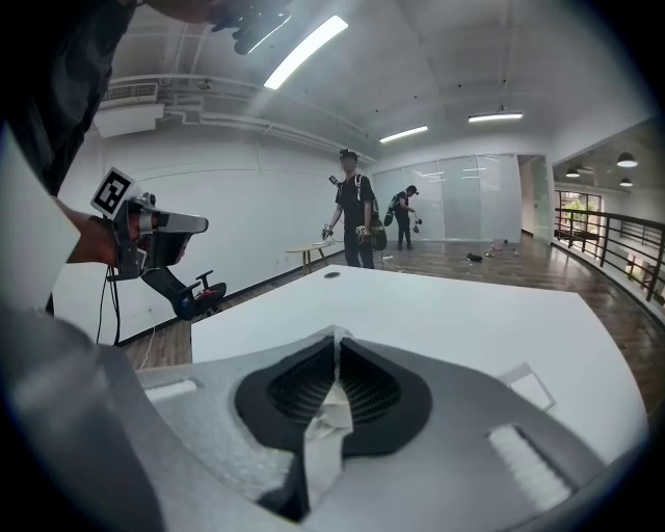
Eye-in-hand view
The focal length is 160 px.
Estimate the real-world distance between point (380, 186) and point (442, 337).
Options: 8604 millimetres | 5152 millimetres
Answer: 5152 millimetres
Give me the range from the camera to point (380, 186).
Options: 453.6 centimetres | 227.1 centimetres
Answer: 453.6 centimetres
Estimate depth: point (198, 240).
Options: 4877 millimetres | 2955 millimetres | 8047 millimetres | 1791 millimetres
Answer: 1791 millimetres
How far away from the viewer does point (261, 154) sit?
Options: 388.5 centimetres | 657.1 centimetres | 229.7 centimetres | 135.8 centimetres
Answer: 229.7 centimetres
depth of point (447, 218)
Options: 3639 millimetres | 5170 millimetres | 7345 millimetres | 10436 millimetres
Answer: 3639 millimetres
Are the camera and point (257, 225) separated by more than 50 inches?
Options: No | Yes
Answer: Yes
